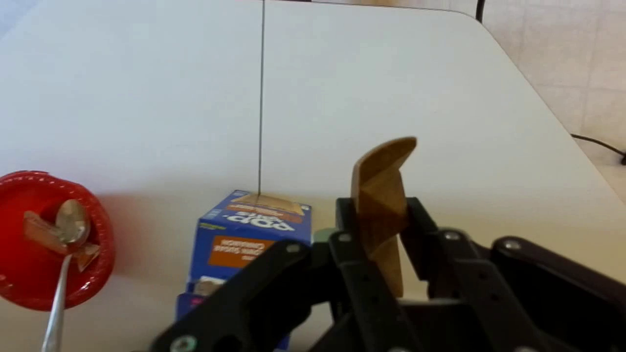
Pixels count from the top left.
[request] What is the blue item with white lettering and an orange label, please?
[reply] A food box
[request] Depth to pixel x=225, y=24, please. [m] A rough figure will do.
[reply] approximately 0.39 m
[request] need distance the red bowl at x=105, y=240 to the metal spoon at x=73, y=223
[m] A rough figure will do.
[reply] approximately 0.07 m
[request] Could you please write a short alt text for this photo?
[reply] A black robotic gripper holds a brown object above a pale table with items on it.
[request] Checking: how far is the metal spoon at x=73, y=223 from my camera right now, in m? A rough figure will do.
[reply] approximately 0.40 m
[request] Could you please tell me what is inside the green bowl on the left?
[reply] The bowl on the left is actually red, and it holds a metal spoon and some brownish pieces.
